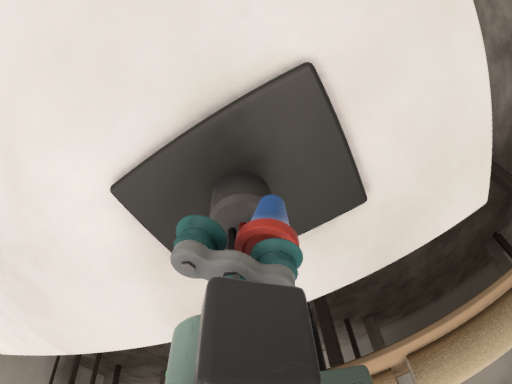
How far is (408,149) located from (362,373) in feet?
2.275

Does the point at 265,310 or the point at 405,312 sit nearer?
the point at 265,310

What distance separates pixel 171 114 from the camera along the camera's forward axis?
0.251 metres

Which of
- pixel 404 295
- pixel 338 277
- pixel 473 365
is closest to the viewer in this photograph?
pixel 338 277

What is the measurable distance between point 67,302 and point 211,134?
558 millimetres

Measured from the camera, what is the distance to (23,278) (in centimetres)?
40.0

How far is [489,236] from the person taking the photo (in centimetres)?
173.4

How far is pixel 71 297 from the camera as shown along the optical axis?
43.3 centimetres

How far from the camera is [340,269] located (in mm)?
413

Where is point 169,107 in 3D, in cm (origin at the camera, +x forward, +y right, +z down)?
(24.6, -9.2, -9.0)

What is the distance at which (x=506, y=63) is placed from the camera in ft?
2.807

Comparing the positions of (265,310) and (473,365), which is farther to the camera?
(473,365)

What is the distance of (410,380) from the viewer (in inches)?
68.84

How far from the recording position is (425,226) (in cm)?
37.8

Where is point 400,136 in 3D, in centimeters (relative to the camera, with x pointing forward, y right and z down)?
(28.2, 18.6, -7.1)

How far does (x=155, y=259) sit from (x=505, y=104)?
2051mm

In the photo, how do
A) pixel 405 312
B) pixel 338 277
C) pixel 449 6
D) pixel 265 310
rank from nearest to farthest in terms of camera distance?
pixel 265 310
pixel 449 6
pixel 338 277
pixel 405 312

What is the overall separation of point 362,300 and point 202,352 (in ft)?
7.572

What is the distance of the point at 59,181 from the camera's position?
27.9 centimetres

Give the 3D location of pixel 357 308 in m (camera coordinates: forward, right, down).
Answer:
(2.015, 0.934, 1.072)

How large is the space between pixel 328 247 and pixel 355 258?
6.8 centimetres

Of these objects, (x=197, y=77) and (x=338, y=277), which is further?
(x=338, y=277)

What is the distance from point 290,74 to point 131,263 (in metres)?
0.365
